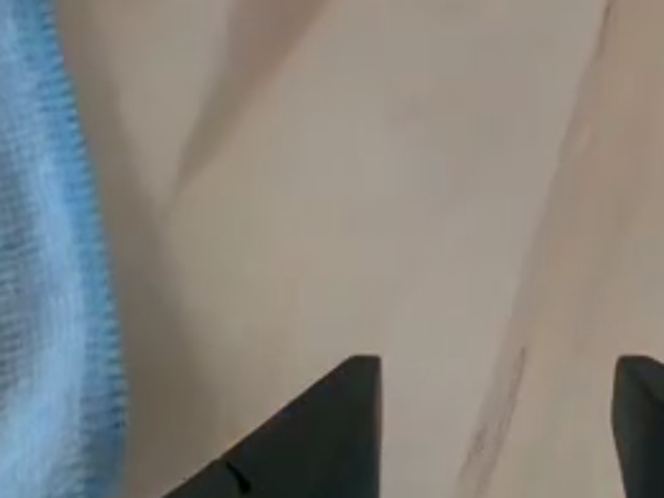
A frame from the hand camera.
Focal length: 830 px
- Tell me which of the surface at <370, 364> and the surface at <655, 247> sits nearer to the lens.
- The surface at <370, 364>.
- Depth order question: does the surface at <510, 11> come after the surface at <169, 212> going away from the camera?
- Yes.
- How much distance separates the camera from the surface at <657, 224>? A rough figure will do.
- 18cm.
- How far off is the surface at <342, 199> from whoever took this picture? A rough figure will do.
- 16cm.
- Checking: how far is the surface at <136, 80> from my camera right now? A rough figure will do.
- 16cm.
